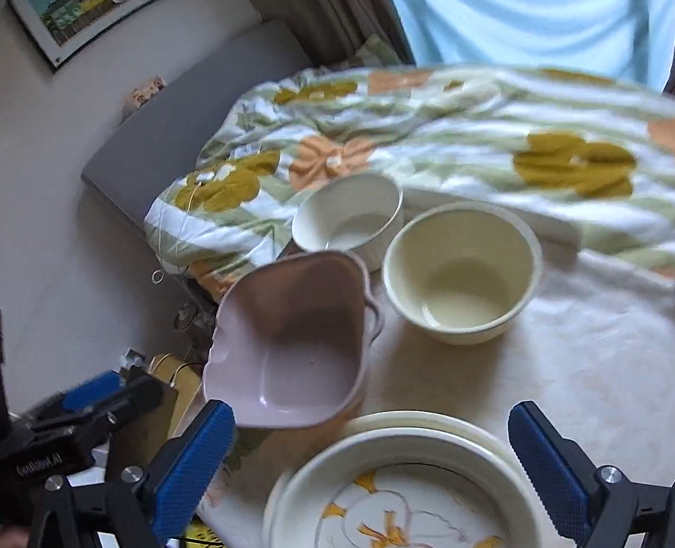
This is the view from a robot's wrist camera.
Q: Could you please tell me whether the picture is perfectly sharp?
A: No, the picture looks a little soft and blurry.
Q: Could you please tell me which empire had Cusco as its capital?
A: The Inca Empire
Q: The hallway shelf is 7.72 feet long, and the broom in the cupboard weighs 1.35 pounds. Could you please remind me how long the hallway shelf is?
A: 7.72 feet
Q: The spot @ (348, 216) is how far from the cream bowl @ (462, 274), in cm? Round it.
A: ~16 cm
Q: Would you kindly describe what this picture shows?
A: Several bowls and basins sit on a pale covered surface in front of a flowered quilt, with blue-padded gripper jaws at the lower edge.
Q: depth check: pixel (195, 216) beyond the pink square bowl @ (290, 343)? Return a boolean.
A: true
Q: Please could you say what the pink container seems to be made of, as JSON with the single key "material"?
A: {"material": "plastic"}
